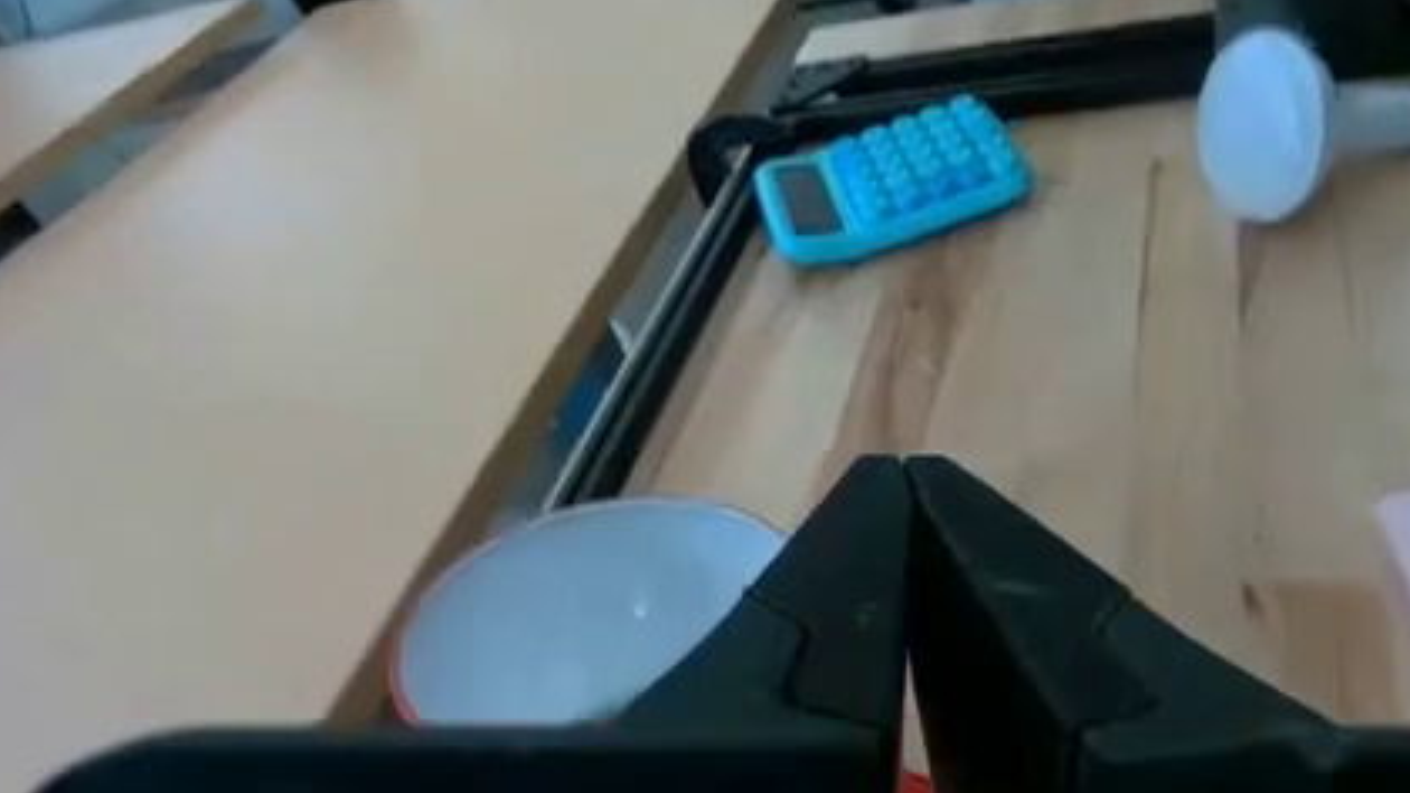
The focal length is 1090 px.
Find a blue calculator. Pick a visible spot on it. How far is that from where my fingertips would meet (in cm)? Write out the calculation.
Where the fingertips would meet: pixel (905, 503), depth ≈ 11.0 cm
Blue calculator: pixel (891, 179), depth ≈ 63.8 cm
Forward = object depth - fingertip depth = 63.8 - 11.0 = 52.8 cm
Right of the fingertips ≈ 4.0 cm
Down from the fingertips ≈ -9.7 cm
Total distance = √(forward² + right² + down²) = √(52.8² + 4.0² + (-9.7)²) = 53.8 cm
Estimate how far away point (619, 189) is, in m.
0.78
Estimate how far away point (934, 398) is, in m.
0.53
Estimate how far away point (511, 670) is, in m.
0.33
